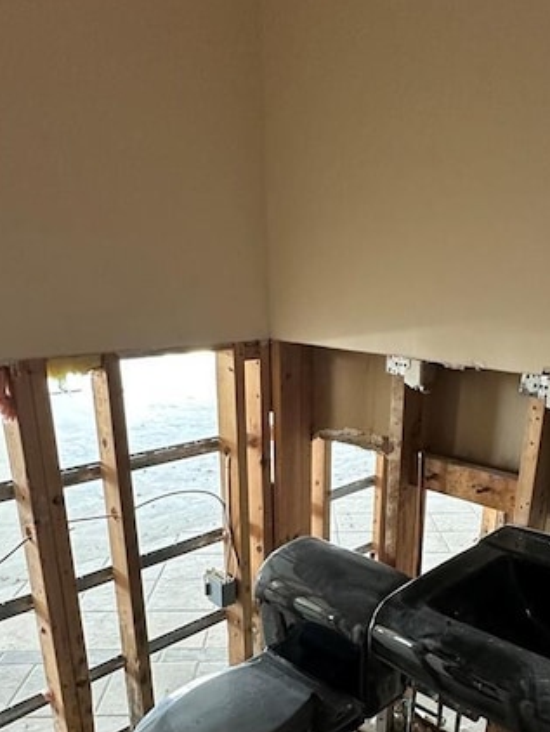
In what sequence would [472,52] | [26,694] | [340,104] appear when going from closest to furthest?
[472,52]
[340,104]
[26,694]

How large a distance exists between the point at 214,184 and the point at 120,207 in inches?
11.5

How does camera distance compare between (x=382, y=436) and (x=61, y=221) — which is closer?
(x=61, y=221)

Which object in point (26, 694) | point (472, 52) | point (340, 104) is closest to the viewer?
point (472, 52)

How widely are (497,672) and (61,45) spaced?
1.58m

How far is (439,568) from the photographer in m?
1.37

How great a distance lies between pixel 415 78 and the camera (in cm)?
160

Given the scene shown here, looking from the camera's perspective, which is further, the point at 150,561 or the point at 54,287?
the point at 150,561

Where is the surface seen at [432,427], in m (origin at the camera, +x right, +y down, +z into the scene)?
(0.50, 0.20, 1.89)

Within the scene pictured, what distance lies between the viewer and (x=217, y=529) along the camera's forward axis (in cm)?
223

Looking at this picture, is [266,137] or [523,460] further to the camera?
[266,137]

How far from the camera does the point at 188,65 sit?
70.5 inches

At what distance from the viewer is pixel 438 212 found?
1.59 meters

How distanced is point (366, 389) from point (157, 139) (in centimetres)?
89

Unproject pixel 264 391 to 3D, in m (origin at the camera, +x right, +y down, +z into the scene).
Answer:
(-0.02, 0.11, 2.08)

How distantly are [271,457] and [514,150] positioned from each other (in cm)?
116

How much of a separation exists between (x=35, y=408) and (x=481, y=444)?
123 centimetres

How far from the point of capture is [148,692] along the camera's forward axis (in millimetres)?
1978

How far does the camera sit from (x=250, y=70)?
6.29 feet

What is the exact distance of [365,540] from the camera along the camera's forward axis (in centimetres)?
323

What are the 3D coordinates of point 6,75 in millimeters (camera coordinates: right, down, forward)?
(-533, -556, 1528)

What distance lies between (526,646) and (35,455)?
53.2 inches

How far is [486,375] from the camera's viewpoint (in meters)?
1.76
